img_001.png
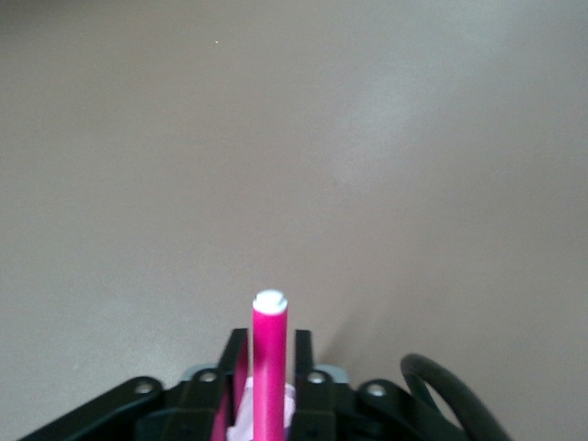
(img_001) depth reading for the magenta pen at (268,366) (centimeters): 14.8
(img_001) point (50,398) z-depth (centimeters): 26.8
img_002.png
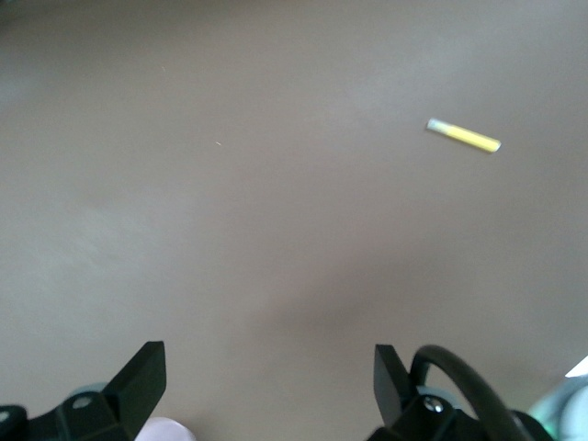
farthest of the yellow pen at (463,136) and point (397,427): yellow pen at (463,136)
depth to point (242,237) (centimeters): 51.0
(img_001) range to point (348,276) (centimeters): 32.0
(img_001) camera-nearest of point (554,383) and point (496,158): point (554,383)
